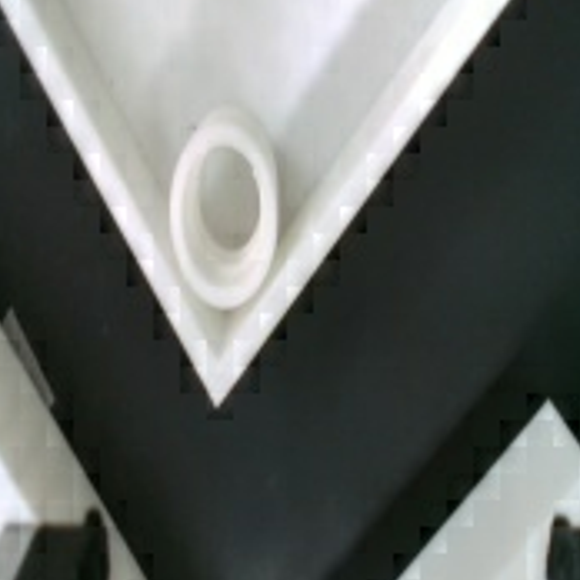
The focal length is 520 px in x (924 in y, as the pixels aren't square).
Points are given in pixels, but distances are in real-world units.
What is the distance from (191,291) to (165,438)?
0.05 metres

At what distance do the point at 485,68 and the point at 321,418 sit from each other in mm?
92

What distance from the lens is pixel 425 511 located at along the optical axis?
0.692ft

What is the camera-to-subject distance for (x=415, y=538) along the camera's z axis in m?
0.21

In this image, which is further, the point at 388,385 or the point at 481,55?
the point at 388,385

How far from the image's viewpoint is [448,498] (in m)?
0.21

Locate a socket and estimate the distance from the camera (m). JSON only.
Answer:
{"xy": [231, 208], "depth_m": 0.187}

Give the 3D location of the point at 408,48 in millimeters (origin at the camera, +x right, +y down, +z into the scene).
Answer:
(40, -46, 179)

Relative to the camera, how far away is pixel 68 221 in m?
0.19

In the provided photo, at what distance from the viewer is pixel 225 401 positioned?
20.1cm

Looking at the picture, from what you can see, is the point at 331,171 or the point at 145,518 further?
the point at 145,518

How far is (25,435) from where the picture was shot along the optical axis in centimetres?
17.5

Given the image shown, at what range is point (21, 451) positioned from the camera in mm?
173

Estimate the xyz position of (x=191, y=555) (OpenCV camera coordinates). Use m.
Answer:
(-0.039, 0.060, 0.211)

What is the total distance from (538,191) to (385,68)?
0.203 feet

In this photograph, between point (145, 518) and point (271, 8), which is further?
point (145, 518)

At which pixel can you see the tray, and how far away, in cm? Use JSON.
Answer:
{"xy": [348, 48], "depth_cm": 17.9}

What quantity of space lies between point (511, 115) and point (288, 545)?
0.407 ft

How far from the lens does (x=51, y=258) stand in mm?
189
